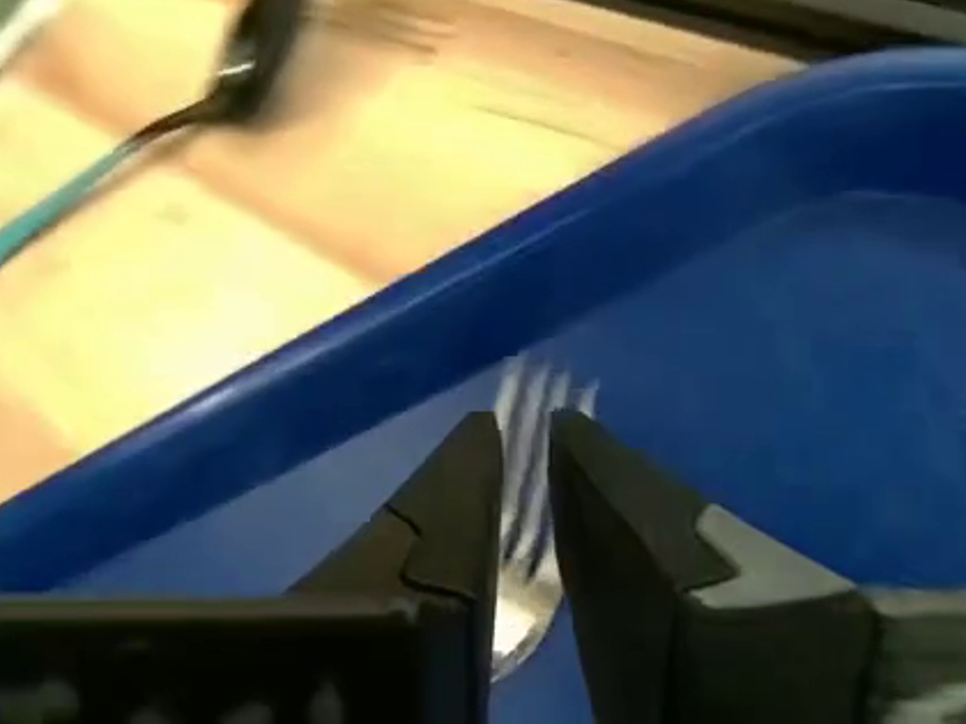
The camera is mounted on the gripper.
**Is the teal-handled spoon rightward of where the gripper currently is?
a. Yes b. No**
b. No

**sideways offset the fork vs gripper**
right 0.008 meters

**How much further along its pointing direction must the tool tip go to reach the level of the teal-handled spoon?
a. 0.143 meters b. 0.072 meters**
a. 0.143 meters

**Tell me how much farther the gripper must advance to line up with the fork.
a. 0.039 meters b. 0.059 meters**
b. 0.059 meters

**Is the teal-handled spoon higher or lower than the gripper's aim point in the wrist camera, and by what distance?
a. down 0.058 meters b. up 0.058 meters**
b. up 0.058 meters

